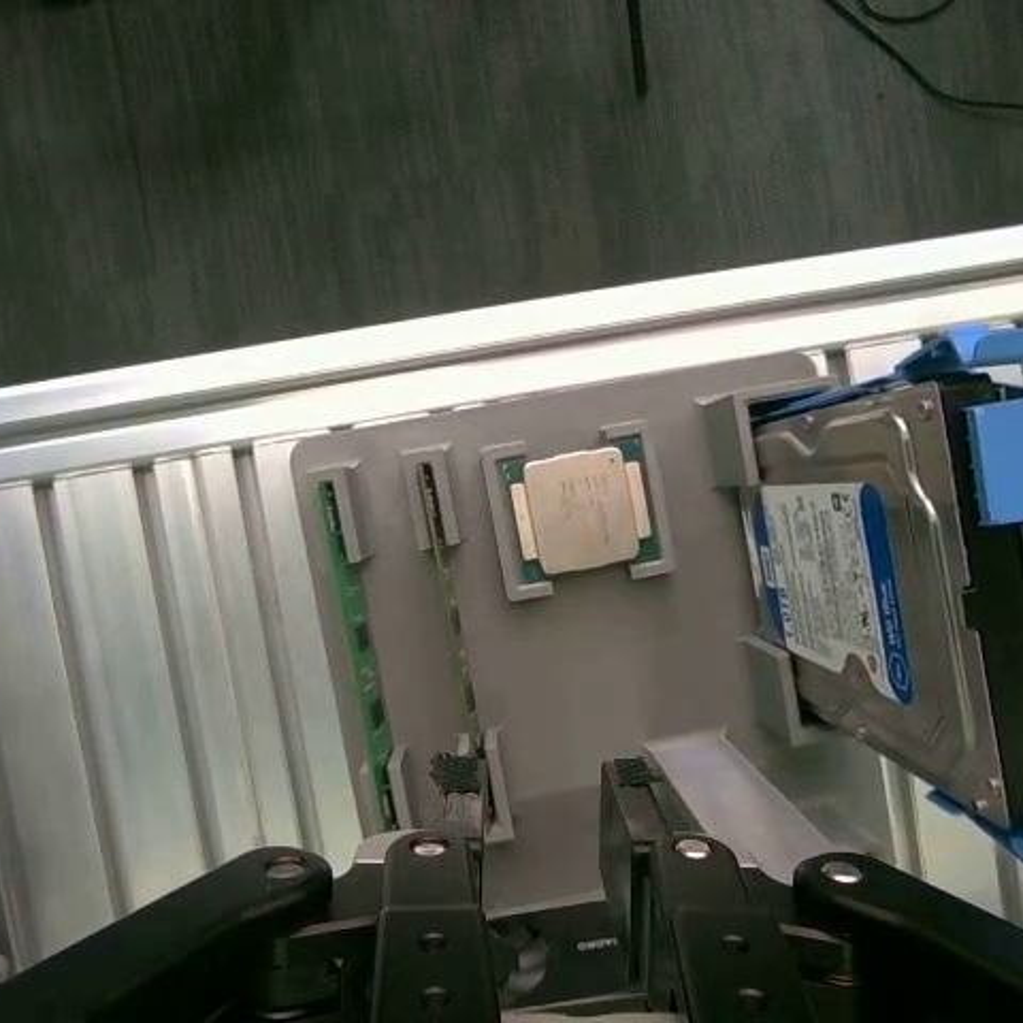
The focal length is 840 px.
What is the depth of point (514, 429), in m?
0.326
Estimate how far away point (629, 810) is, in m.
0.126
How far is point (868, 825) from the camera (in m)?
0.335
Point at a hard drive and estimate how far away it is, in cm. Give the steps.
Location: (911, 585)
Endpoints: (896, 387), (932, 782)
Size in the image = √((932 − 896)² + (782 − 387)²) = 397 px
Physical size ≈ 10.0 cm
Depth = focal length × physical size ÷ size in the image = 840 × 10.0 ÷ 397 = 21.2 cm
